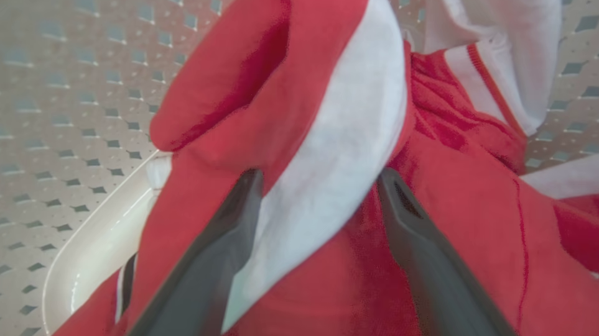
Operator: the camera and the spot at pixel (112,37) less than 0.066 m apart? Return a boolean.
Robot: false
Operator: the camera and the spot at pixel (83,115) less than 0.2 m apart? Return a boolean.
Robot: true
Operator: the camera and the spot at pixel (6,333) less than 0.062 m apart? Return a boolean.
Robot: false
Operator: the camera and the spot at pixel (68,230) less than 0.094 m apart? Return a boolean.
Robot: false
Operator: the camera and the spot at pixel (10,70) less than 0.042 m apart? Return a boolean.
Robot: false
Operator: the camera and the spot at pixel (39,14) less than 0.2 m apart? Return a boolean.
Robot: true
